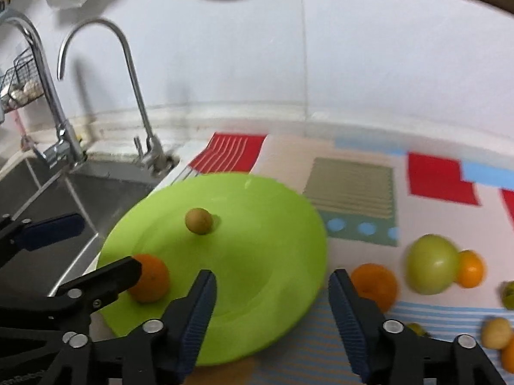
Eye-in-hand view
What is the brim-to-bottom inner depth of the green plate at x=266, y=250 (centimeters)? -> 1.7 centimeters.
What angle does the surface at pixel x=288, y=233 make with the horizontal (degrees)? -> 18°.
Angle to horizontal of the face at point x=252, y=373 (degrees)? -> 0°.
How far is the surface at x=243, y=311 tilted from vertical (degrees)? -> 67°.
